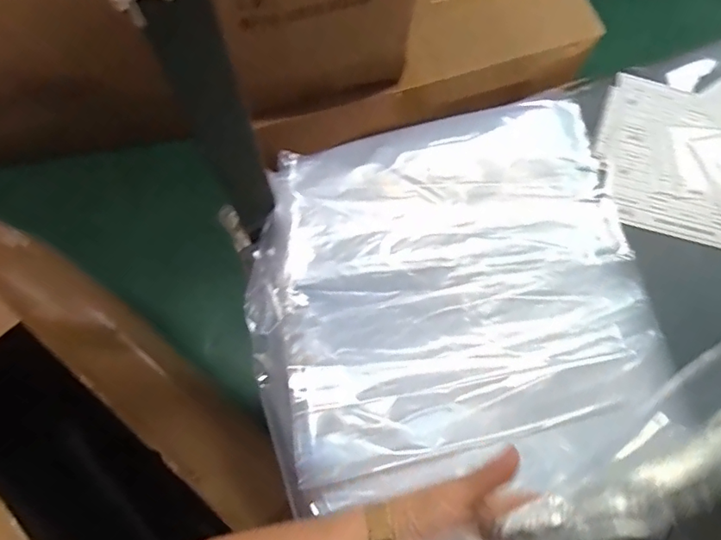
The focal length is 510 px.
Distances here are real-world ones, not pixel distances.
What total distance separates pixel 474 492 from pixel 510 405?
13.9 centimetres

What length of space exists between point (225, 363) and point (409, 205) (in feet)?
3.744

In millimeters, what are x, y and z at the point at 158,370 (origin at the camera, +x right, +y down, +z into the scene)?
(-324, 161, 836)

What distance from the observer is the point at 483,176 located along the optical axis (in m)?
0.556

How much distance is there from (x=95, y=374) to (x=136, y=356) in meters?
0.060

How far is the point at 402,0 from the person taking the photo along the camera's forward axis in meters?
0.740

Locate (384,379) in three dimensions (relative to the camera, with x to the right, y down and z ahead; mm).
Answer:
(23, 106, 500)

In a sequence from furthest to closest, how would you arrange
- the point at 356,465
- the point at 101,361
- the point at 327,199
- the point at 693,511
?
1. the point at 101,361
2. the point at 327,199
3. the point at 356,465
4. the point at 693,511

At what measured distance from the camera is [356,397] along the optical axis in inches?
19.33

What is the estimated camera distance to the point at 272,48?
0.743 meters

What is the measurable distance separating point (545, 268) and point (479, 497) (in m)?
0.261

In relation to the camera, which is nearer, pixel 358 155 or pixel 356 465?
pixel 356 465

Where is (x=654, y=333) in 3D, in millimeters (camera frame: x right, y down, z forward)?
(301, 65, 518)

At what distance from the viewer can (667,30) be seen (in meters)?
1.793

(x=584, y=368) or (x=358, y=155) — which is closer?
(x=584, y=368)

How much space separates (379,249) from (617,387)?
0.893 feet

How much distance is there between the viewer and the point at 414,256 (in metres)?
0.532

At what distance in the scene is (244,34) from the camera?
707 mm

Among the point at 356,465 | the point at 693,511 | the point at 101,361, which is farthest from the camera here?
the point at 101,361

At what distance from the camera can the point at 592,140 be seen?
57.8cm

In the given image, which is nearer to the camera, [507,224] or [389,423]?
[389,423]

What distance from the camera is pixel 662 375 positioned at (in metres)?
0.510

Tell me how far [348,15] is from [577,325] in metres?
0.528
